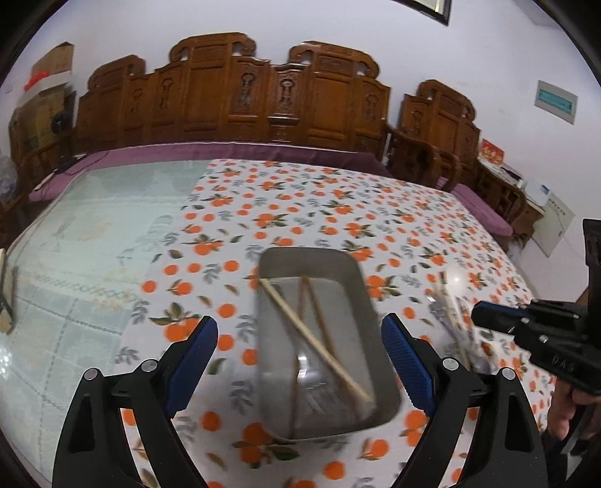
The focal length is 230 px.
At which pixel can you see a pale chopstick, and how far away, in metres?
(311, 338), 0.230 metres

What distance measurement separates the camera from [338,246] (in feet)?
1.247

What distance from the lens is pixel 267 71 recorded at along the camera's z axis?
3.117 feet

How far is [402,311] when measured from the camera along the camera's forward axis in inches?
11.69

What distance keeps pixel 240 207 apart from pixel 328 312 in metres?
0.265

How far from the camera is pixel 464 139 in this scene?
116.5 cm

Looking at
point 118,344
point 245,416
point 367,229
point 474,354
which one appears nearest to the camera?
point 245,416

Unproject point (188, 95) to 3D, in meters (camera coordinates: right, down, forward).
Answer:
(-0.624, -0.893, 0.949)

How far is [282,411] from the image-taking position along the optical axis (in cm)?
18.5

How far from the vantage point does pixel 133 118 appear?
0.940m

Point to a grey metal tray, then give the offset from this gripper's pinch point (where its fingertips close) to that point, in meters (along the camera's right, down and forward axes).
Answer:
(271, 263), offset (-0.036, -0.025, 0.155)

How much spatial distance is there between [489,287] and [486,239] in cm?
25.0

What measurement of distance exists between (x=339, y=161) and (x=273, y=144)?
35.1 cm

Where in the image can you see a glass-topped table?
[94, 225]

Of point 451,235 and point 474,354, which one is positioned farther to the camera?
point 451,235

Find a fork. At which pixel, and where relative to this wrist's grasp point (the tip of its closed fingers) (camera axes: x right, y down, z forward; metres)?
(316, 398), offset (0.016, 0.108, 0.068)

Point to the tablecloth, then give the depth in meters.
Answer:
[338, 210], 0.468 meters

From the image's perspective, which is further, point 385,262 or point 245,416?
point 385,262

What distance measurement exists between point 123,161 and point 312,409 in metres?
1.281

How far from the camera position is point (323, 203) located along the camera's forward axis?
1.585 feet

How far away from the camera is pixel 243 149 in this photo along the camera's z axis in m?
1.000

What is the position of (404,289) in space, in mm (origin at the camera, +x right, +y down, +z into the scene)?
(161, 53, 329)
